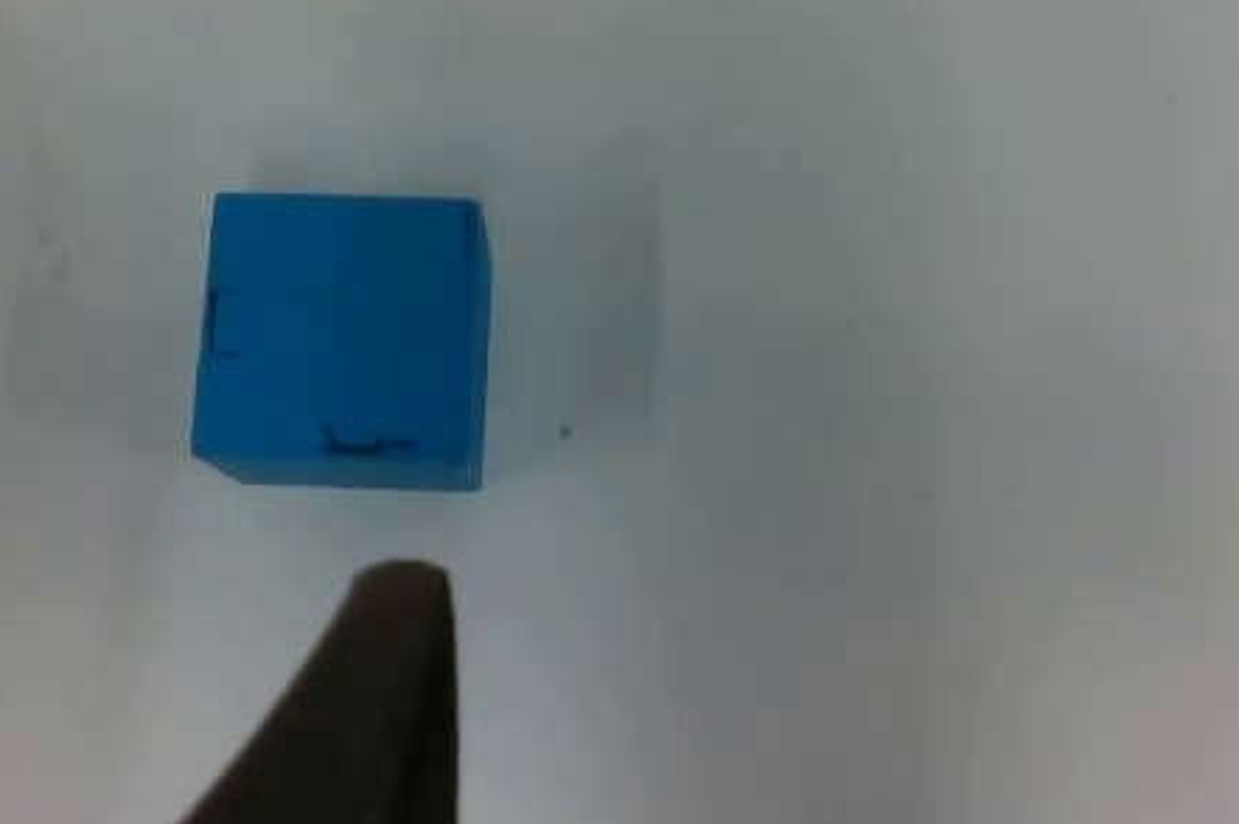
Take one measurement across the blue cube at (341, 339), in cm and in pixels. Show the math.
Real size ≈ 5.6 cm
Edges: (336, 486), (347, 198)
Size in pixels = √((347 − 336)² + (486 − 198)²) = 288 px
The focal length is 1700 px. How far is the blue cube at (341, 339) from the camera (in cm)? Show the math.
Depth = focal length × real size / size in pixels = 1700 × 5.6 / 288 = 33.1 cm
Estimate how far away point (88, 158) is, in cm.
37.0
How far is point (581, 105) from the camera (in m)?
0.37
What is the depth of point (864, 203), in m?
0.36
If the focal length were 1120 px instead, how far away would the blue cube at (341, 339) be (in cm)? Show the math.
Depth = focal length × real size / size in pixels = 1120 × 5.6 / 288 = 21.8 cm
